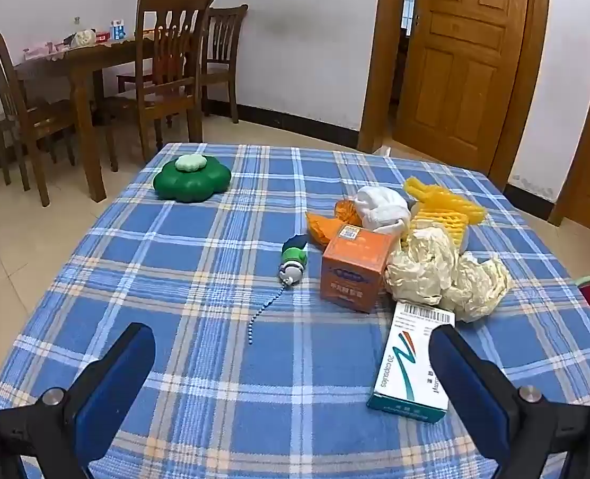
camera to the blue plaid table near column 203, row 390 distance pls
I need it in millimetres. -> roughly 189 mm
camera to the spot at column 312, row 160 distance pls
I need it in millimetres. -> roughly 488 mm
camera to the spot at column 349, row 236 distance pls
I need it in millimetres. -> roughly 248 mm
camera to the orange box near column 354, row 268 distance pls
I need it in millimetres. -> roughly 228 mm
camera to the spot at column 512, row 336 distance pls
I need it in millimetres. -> roughly 229 mm
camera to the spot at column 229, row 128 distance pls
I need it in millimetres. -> roughly 2292 mm
